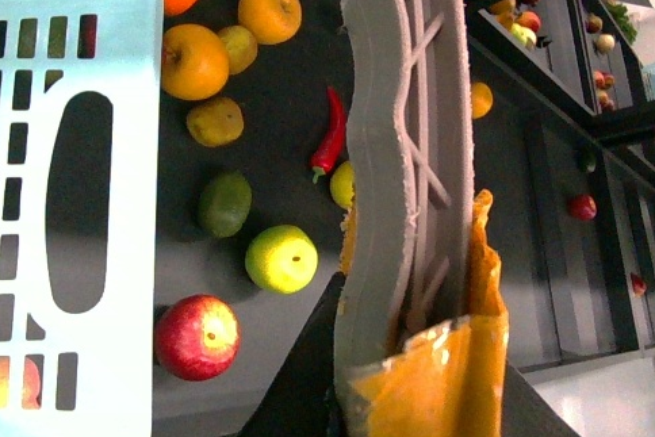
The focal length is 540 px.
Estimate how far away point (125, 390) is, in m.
0.24
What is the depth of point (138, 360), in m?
0.25
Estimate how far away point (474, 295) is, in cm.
6.9
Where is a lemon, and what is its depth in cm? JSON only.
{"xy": [215, 121], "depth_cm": 58.8}
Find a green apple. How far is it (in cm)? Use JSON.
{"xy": [282, 259], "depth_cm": 58.0}
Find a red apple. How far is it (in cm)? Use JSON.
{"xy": [196, 334], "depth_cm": 48.6}
